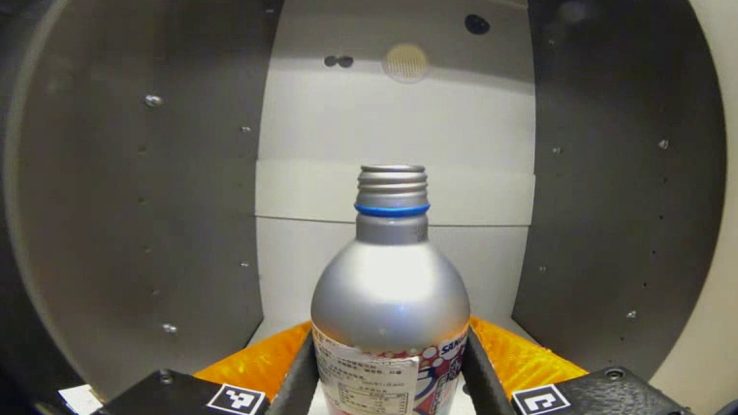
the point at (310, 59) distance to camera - 17 inches
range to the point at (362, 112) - 18 inches
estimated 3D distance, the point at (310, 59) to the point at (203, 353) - 19 inches
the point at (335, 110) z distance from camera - 18 inches
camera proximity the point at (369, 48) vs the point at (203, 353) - the point at (203, 353)
